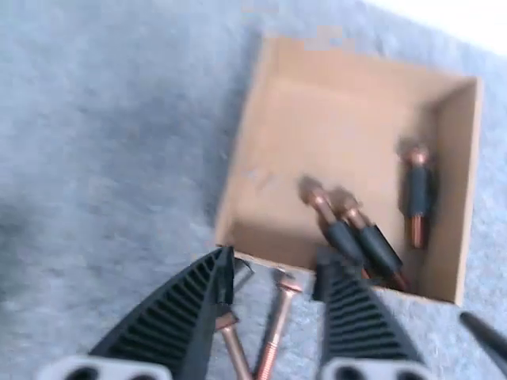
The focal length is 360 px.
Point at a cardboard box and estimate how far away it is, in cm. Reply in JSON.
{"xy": [329, 114], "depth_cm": 28.6}
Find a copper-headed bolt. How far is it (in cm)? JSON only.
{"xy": [289, 288], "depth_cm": 24.5}
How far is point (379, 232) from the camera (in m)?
0.250
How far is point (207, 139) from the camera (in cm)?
28.4
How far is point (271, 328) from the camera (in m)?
0.248
